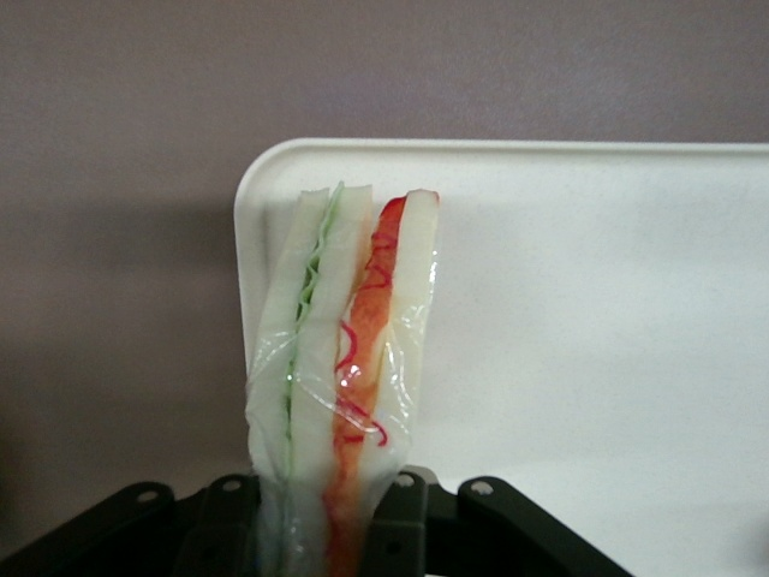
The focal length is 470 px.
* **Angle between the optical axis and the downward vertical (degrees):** 14°
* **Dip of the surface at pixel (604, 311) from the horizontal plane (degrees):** 0°
